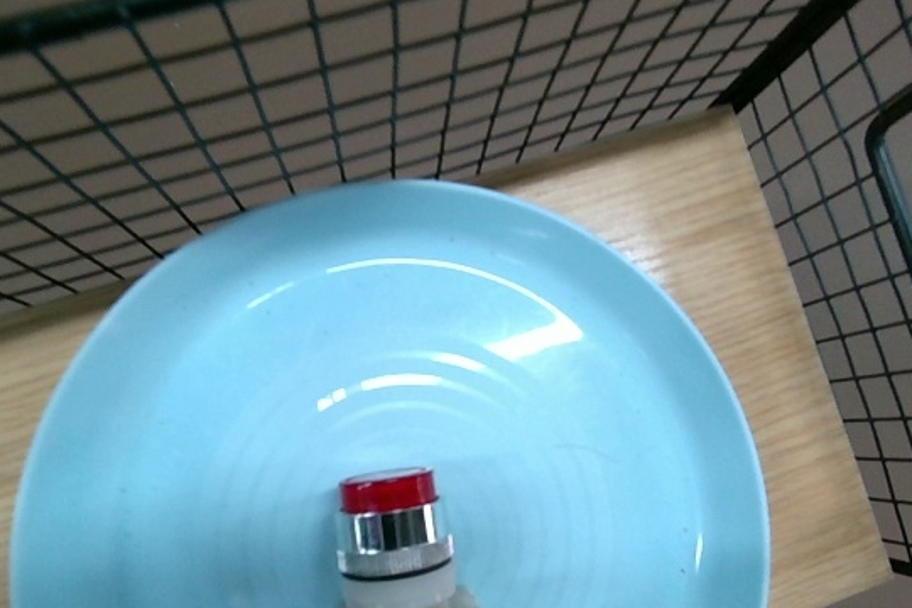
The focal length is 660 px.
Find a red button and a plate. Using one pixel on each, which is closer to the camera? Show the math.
Red button: at (392, 556), depth ≈ 17.0 cm
Plate: at (191, 461), depth ≈ 19.5 cm
Comparison: 17.0 < 19.5
Closer to the camera: red button
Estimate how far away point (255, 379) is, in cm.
20.0
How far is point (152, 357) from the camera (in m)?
0.186
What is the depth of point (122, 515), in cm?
18.8
